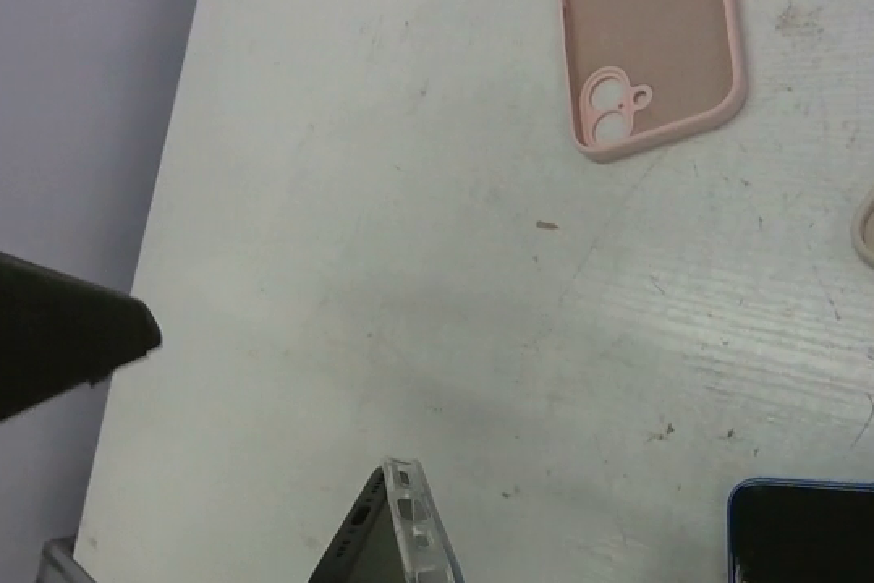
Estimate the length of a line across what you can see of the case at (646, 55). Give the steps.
Physical size ≈ 6.5 cm
Endpoints: (567, 63), (742, 46)
Size in pixels = √((742 − 567)² + (63 − 46)²) = 176 px
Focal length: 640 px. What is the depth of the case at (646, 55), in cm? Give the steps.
Depth = focal length × physical size ÷ size in pixels = 640 × 6.5 ÷ 176 = 23.6 cm
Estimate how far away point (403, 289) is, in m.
0.334
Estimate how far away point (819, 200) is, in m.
0.213
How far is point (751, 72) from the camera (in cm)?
21.7
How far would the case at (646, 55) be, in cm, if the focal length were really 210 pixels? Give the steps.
Depth = focal length × physical size ÷ size in pixels = 210 × 6.5 ÷ 176 = 7.8 cm
